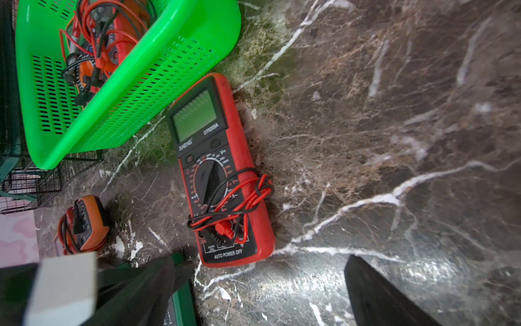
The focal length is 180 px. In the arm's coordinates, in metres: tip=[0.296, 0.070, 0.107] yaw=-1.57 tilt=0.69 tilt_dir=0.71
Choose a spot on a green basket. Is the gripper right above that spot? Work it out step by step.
Green basket: pixel (158, 84)
Where the gripper would land: (305, 223)
Error right in the picture ~ -0.151 m
Error up in the picture ~ 0.137 m
Picture right, in the arm's axes = (cos(yaw), sin(yaw)) = (cos(-1.57), sin(-1.57)) = (0.001, -1.000)
Picture up, in the arm's axes = (-sin(yaw), cos(yaw)) = (1.000, 0.001)
Move = error right * picture right + error up * picture up = -0.151 * (0.001, -1.000) + 0.137 * (1.000, 0.001) = (0.137, 0.151) m
Goal = tip + move = (0.296, 0.070) + (0.137, 0.151) = (0.433, 0.221) m
Distance to move = sqrt(0.137**2 + 0.151**2) = 0.204 m
Lined up (within 0.02 m)? 0.204 >= 0.02, so no
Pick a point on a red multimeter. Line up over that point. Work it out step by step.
Red multimeter: pixel (222, 175)
Where the gripper would land: (305, 223)
Error right in the picture ~ -0.075 m
Error up in the picture ~ 0.043 m
Picture right, in the arm's axes = (cos(yaw), sin(yaw)) = (cos(-1.57), sin(-1.57)) = (0.001, -1.000)
Picture up, in the arm's axes = (-sin(yaw), cos(yaw)) = (1.000, 0.001)
Move = error right * picture right + error up * picture up = -0.075 * (0.001, -1.000) + 0.043 * (1.000, 0.001) = (0.043, 0.075) m
Goal = tip + move = (0.296, 0.070) + (0.043, 0.075) = (0.339, 0.145) m
Distance to move = sqrt(0.043**2 + 0.075**2) = 0.086 m
Lined up to begin with (within 0.02 m)? 0.086 >= 0.02, so no
